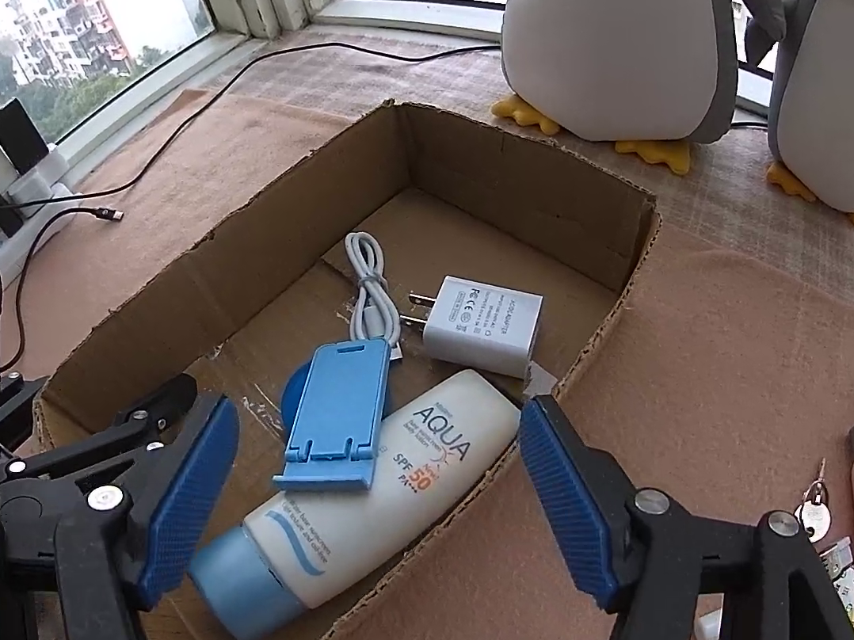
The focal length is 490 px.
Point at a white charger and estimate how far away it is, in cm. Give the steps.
Pixel: (486, 321)
Endpoints: (428, 315), (536, 338)
Span in the image = √((536 − 428)² + (338 − 315)²) = 110 px
True span ≈ 4.8 cm
Depth = focal length × true span / span in the image = 490 × 4.8 / 110 = 21.4 cm
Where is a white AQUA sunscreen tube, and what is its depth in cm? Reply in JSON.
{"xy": [415, 476], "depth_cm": 16.9}
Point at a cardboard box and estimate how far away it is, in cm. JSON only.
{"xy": [249, 230], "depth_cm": 24.6}
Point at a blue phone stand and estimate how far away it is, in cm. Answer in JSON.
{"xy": [336, 413], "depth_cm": 19.1}
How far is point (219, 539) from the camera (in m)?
0.158
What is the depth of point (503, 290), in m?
0.214
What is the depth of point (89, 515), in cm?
6.4
